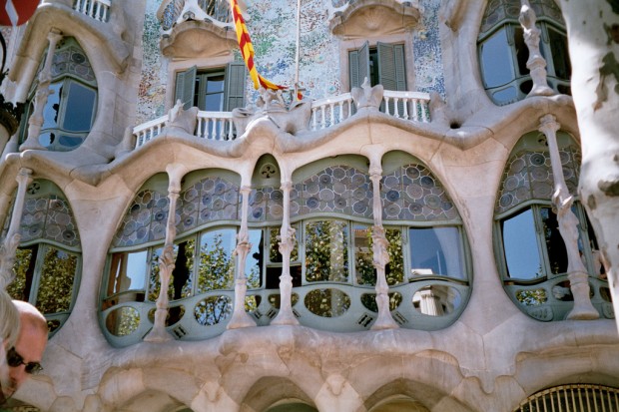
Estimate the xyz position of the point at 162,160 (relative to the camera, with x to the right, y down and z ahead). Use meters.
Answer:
(-2.60, -0.81, 12.68)

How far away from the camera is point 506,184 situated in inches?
463

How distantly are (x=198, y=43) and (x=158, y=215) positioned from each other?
13.6 ft

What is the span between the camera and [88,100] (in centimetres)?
1422

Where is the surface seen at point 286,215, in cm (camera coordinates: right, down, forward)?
(-37, 16, 1146)

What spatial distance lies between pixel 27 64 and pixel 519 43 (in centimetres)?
957

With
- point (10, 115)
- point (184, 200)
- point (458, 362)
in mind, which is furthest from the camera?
point (184, 200)

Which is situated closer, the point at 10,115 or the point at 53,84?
the point at 10,115

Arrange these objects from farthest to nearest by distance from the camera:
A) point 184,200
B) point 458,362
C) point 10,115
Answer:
point 184,200 → point 458,362 → point 10,115

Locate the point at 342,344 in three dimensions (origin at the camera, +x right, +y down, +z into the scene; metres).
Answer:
(0.49, 2.04, 10.53)

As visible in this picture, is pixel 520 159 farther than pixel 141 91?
No

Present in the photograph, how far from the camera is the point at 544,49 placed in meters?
12.4

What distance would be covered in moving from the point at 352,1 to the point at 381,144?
142 inches

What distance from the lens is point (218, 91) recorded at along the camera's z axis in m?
14.8

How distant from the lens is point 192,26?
47.8 ft

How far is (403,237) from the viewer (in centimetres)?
1159

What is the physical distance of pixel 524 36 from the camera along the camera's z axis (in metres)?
12.0

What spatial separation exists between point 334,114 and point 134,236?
4.19 m

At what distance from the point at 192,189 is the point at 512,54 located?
6.10m

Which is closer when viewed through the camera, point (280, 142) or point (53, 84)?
point (280, 142)

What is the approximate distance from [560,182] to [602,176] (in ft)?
22.7

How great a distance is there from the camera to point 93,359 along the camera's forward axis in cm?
1162

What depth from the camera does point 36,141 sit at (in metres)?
13.1
